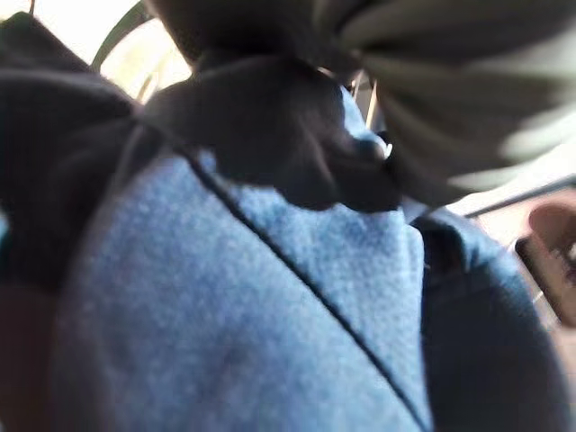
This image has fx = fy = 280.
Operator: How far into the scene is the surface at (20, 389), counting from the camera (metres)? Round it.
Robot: 0.07
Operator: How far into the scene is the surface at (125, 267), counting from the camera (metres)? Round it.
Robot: 0.06
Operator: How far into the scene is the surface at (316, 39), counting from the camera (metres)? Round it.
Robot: 0.06
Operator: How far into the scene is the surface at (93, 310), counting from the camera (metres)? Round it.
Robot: 0.06
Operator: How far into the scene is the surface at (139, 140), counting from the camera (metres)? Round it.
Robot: 0.07
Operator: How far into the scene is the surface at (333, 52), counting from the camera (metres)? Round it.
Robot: 0.07
